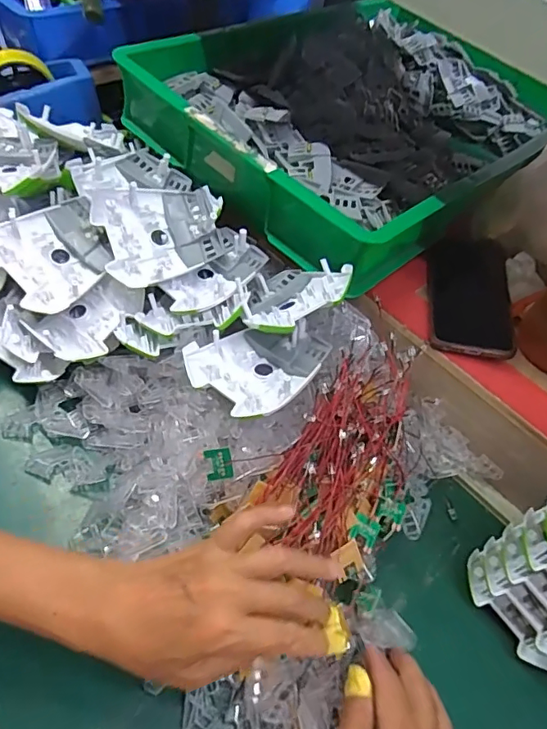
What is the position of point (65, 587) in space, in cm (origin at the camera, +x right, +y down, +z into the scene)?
(-12.2, 13.1, 30.3)

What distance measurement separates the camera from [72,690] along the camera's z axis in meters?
0.35

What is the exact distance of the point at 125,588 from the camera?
1.014 feet

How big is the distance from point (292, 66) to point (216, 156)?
201 millimetres

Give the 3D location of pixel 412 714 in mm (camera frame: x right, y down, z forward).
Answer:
(86, 218, 322)

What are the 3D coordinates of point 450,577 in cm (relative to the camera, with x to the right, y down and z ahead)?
(15.2, 18.3, 44.3)

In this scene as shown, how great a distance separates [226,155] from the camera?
502 millimetres

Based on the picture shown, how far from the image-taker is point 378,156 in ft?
1.84

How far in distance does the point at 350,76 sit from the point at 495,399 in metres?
0.45

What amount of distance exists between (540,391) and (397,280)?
0.551ft

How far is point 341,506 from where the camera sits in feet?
1.33

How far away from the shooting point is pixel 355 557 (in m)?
0.41

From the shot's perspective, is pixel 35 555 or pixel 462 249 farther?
pixel 462 249

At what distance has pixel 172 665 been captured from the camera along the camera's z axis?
0.30 meters

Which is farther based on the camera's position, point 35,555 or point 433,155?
point 433,155

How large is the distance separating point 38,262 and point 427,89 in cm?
58.8

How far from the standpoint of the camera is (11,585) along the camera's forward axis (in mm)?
301

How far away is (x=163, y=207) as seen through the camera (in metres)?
0.49

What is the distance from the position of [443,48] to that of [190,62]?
0.40 meters

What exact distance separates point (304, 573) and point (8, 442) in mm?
285

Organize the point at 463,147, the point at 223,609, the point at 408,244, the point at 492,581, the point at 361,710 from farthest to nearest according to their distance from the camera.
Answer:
the point at 463,147, the point at 408,244, the point at 492,581, the point at 361,710, the point at 223,609

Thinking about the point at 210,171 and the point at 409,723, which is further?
the point at 210,171

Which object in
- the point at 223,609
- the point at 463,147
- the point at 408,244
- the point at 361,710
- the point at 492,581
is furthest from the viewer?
the point at 463,147
